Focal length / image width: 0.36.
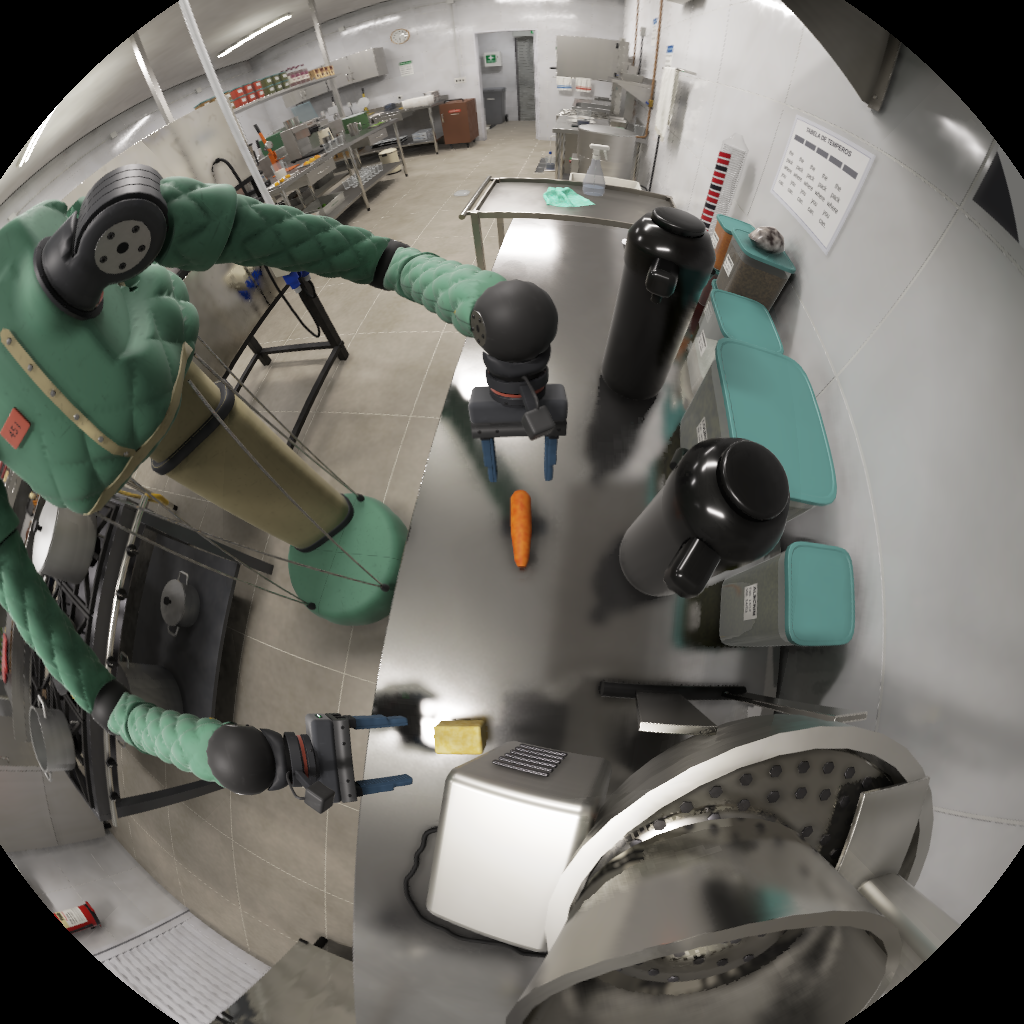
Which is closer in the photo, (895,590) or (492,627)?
(895,590)

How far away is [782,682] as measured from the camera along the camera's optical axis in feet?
1.55

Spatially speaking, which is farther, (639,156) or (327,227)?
(639,156)

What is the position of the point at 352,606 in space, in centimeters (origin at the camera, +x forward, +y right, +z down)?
(120.3, -57.1, 33.8)

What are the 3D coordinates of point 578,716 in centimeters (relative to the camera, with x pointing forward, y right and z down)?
(49.5, 10.1, 31.2)

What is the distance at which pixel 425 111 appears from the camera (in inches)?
126.46

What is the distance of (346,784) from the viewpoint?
32.2cm

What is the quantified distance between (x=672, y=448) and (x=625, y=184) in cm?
220.7

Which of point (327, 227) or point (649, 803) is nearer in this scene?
point (649, 803)

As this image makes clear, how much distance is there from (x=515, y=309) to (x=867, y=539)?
0.54 m

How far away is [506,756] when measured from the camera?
28.1 cm

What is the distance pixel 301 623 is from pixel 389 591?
54.6 cm

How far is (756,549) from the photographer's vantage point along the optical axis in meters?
0.29

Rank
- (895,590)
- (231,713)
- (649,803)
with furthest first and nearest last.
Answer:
(231,713) → (895,590) → (649,803)

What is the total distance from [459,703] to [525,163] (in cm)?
534.1

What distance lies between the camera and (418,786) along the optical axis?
1.511 ft

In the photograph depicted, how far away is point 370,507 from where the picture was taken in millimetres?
1331

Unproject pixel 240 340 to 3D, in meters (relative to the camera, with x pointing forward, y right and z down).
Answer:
(1.074, -1.083, -0.684)

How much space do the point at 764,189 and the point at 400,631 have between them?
127.8 centimetres

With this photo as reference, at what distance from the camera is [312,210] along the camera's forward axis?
2.47 m

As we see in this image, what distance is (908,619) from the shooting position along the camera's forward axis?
240mm

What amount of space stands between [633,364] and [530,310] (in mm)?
364

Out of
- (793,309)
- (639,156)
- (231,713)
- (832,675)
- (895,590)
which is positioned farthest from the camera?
(639,156)
